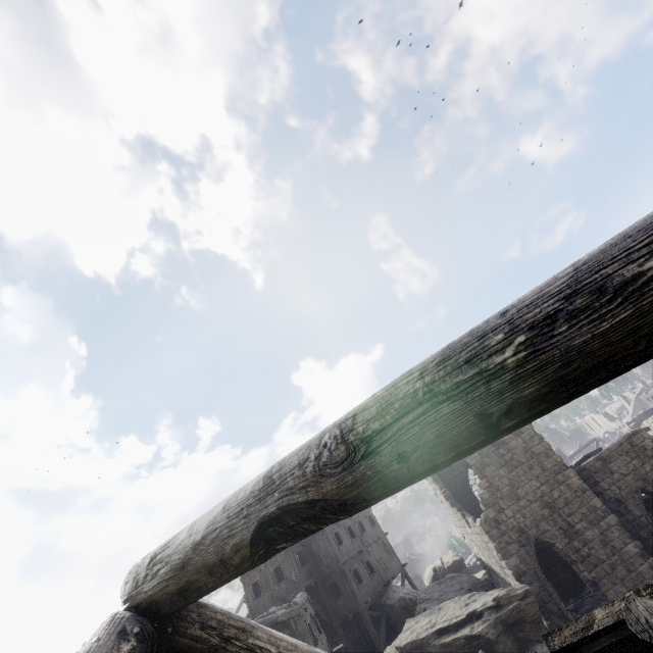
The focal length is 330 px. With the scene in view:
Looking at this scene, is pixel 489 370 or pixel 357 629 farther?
pixel 357 629

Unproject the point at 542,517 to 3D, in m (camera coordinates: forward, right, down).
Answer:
(16.89, 11.16, 9.90)

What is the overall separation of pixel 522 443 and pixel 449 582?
34.4 ft

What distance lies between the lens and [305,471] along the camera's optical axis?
66.2 inches

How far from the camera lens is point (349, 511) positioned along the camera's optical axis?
1674mm

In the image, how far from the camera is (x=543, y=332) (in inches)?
49.0

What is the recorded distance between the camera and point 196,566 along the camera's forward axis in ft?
6.31

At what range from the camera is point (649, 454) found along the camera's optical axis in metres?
18.7

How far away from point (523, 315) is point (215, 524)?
6.58 ft

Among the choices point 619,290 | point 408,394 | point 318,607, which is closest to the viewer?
point 619,290

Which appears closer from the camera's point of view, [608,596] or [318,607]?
[608,596]

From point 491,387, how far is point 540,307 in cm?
37

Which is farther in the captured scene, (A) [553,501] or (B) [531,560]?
(A) [553,501]

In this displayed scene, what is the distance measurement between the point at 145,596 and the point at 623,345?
9.63 ft

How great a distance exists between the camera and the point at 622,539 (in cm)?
1600

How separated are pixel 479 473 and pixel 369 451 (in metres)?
20.3

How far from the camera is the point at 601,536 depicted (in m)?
16.2

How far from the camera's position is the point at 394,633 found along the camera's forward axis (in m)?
25.8

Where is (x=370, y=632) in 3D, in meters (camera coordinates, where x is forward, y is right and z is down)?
(21.48, 2.92, 20.11)

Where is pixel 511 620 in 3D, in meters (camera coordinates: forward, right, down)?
(13.87, 7.87, 12.50)

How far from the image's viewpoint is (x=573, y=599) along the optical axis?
17.2 m

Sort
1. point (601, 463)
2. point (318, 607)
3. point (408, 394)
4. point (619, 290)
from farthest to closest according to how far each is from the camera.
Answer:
1. point (318, 607)
2. point (601, 463)
3. point (408, 394)
4. point (619, 290)

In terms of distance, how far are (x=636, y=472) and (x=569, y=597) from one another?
329 inches
